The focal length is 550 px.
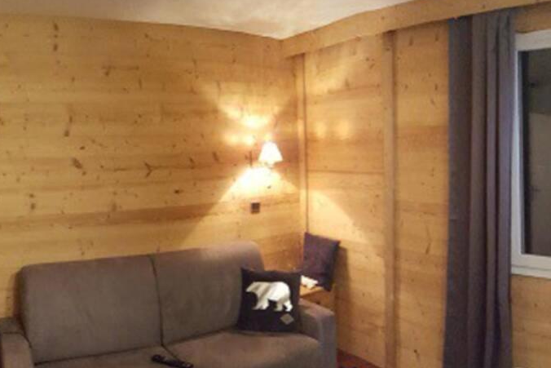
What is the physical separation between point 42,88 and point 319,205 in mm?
2223

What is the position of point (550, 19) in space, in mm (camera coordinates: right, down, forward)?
(1520, -902, 3146)

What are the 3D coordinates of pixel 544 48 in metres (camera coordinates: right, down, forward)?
(1.52, -0.76, 3.20)

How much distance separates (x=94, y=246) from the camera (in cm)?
365

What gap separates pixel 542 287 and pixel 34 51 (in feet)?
11.1

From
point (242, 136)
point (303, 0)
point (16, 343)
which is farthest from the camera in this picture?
point (242, 136)

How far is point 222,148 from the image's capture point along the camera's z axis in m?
4.20

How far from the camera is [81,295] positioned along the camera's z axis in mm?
3209

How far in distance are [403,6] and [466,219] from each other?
4.61 feet

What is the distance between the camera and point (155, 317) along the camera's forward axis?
11.0 feet

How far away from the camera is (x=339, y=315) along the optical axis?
171 inches

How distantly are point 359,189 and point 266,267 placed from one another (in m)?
1.01

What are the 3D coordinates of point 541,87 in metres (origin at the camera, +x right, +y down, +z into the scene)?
(1.53, -0.55, 3.24)

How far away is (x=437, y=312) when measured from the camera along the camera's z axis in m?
3.57

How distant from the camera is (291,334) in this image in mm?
3344

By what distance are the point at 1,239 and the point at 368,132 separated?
2564 mm

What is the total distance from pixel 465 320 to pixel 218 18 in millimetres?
2545

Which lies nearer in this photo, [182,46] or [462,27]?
[462,27]

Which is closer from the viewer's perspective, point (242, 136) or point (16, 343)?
point (16, 343)

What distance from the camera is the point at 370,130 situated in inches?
157

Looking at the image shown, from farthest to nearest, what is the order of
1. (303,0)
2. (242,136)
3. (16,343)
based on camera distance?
(242,136), (303,0), (16,343)

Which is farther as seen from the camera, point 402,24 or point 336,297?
point 336,297

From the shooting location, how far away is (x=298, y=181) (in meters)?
4.67
